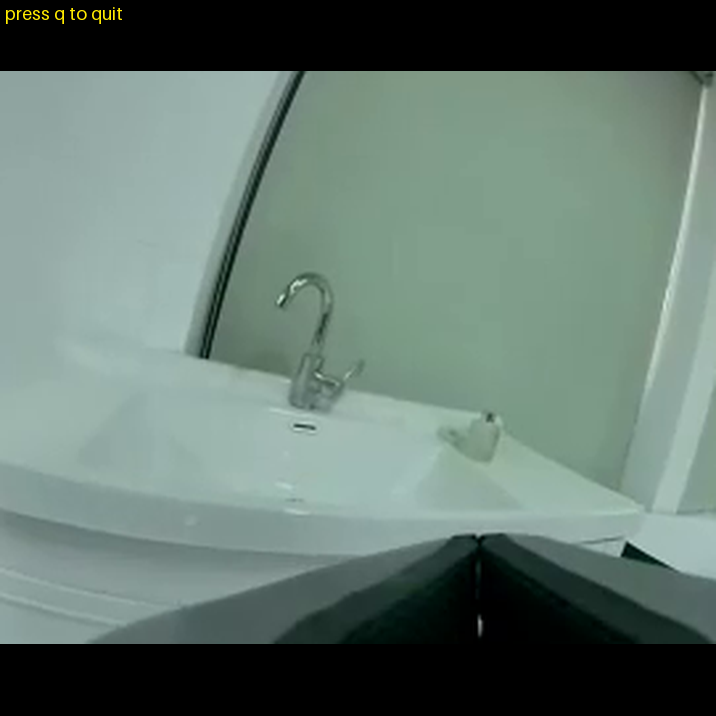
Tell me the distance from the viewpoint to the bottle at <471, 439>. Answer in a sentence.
That's 792mm.
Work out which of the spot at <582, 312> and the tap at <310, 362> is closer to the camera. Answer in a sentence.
The tap at <310, 362> is closest.
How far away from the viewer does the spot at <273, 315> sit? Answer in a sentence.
The depth is 1006mm.
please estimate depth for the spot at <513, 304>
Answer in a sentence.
The spot at <513, 304> sits about 1154mm away.
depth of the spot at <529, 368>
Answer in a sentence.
I'd estimate 1202mm.
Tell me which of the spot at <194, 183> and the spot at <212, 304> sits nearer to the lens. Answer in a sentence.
The spot at <194, 183> is closer.
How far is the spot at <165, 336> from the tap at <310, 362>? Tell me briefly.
Best guess: 301mm.
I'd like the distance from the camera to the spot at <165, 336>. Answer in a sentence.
The depth is 814mm.
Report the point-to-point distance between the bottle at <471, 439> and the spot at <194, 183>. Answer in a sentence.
They're about 769mm apart.
